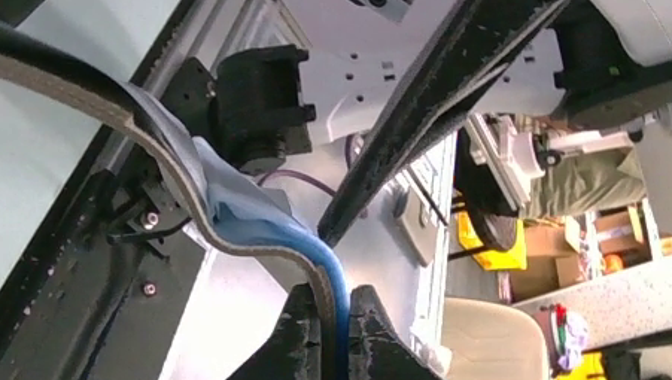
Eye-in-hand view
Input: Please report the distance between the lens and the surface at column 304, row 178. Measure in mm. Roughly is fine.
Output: 734
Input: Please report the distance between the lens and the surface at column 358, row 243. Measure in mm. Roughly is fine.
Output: 819
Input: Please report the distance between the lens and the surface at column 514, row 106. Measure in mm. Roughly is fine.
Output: 482
